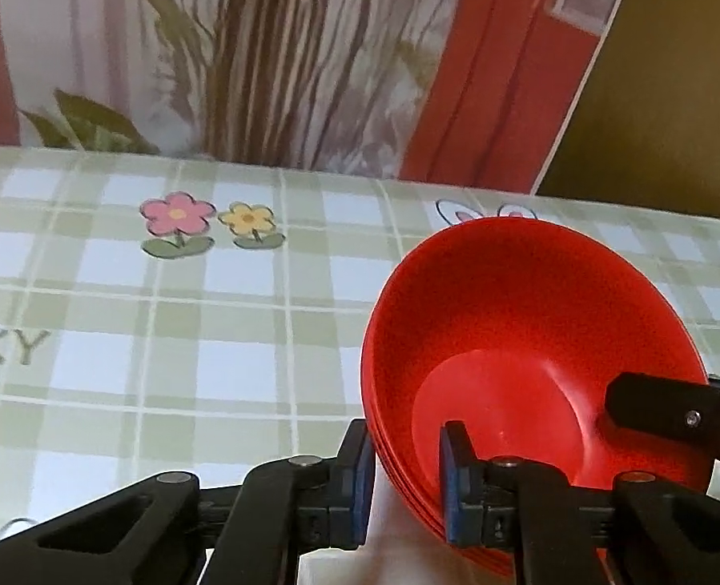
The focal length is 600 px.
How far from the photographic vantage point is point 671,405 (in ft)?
0.572

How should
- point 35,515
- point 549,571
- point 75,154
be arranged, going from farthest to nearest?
point 75,154 → point 35,515 → point 549,571

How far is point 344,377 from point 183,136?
212 millimetres

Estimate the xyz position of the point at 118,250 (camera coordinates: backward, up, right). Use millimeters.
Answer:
(-281, 20, -119)

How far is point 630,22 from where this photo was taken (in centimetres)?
33.9

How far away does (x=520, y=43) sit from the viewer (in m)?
0.338

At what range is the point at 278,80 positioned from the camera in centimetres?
35.3

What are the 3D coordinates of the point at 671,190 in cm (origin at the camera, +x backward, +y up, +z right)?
(-43.9, 8.2, 25.0)

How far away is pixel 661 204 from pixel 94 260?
16.48 inches

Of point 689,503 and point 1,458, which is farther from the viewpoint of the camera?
point 1,458

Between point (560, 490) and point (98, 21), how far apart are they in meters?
0.333

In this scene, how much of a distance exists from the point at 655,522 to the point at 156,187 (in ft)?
1.006

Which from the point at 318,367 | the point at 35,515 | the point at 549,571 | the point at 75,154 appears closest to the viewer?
the point at 549,571

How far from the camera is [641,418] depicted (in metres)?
0.186

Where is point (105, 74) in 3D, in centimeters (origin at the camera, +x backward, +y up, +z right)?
(-32.9, 13.1, -15.7)

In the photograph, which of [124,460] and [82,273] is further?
[82,273]

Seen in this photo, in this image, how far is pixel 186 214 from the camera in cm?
31.1

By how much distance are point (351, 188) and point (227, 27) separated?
4.82 inches

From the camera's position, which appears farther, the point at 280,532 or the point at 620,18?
the point at 620,18

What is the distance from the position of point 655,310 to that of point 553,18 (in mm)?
206

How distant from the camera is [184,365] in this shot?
0.805 ft

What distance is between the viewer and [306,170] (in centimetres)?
40.7

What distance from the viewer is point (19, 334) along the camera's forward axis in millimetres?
233
